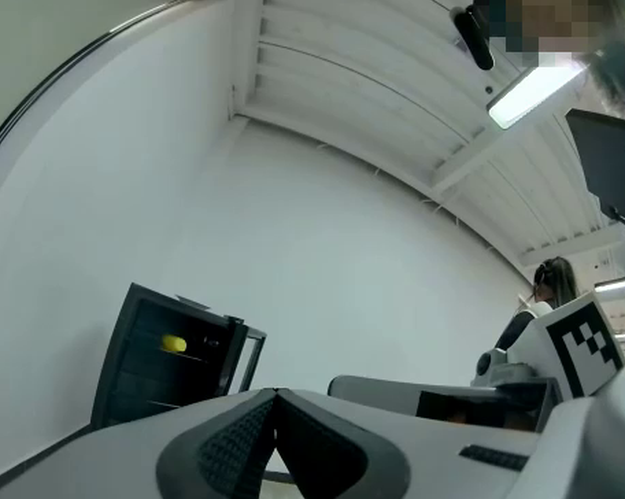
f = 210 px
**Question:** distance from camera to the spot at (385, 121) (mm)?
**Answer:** 1629 mm.

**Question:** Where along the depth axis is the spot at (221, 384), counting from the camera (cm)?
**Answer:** 52.8 cm.

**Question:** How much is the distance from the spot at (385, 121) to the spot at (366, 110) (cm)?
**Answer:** 17.9 cm.

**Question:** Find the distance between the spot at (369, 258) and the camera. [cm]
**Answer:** 164.3 cm.

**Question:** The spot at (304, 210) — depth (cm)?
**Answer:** 159.3 cm.

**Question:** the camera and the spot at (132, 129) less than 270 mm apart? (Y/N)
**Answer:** N.

